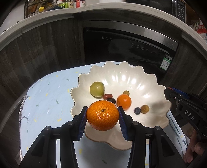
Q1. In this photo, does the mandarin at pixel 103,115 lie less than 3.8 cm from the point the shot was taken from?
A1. No

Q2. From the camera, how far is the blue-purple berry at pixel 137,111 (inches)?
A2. 8.2 in

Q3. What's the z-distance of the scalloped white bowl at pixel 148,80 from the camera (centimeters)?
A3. 25.1 cm

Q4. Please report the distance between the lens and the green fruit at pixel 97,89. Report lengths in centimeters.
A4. 22.8 cm

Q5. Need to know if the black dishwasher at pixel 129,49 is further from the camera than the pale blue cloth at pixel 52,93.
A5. Yes

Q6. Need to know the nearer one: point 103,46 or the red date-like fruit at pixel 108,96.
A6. The red date-like fruit at pixel 108,96

